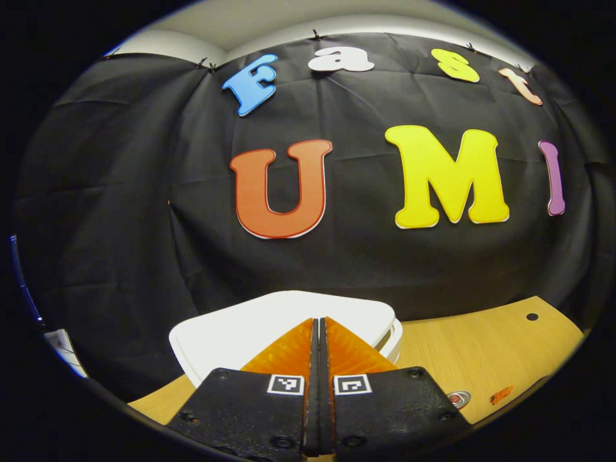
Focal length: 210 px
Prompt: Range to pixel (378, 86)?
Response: I'd say 42.6 cm.

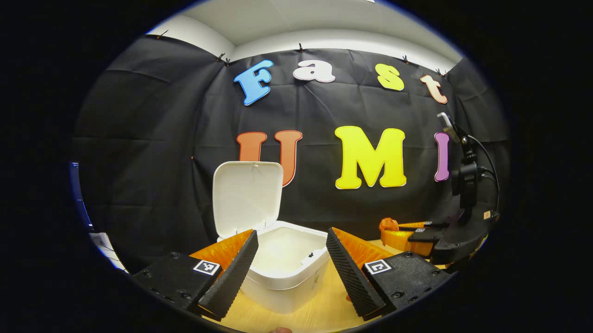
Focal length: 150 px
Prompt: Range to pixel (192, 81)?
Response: I'd say 53.6 cm.

